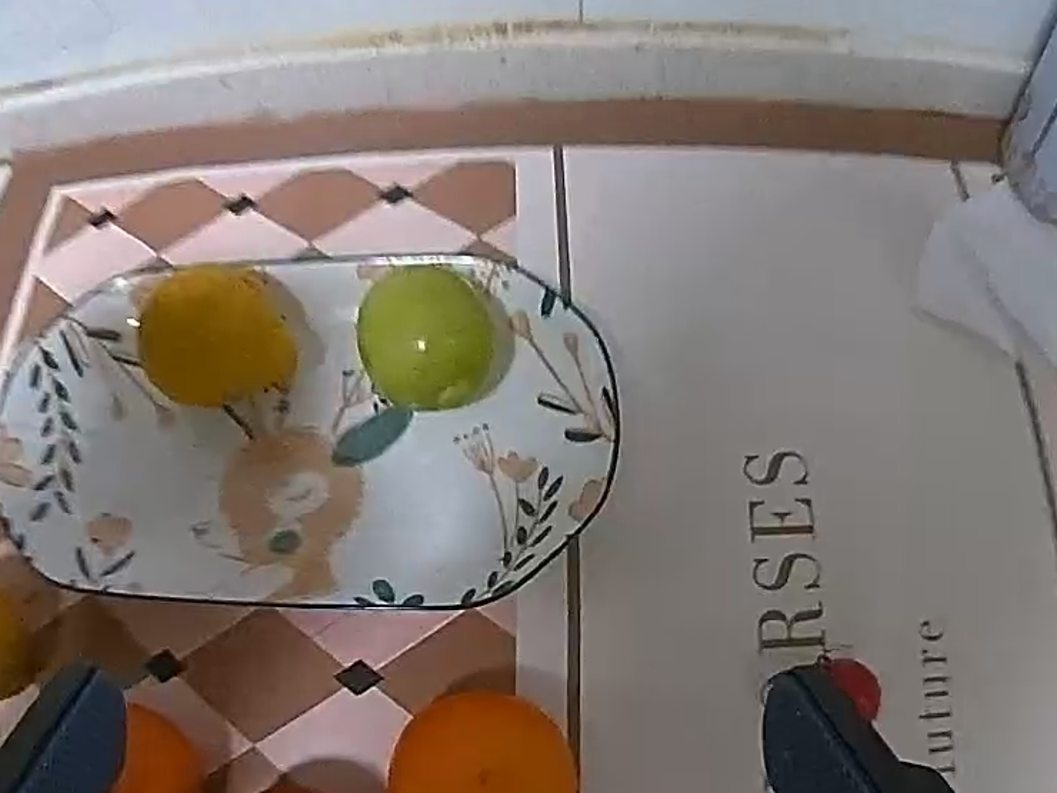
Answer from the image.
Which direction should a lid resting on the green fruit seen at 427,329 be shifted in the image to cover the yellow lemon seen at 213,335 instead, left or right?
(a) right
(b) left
(b) left
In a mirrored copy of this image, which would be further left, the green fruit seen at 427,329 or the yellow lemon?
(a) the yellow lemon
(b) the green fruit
(b) the green fruit
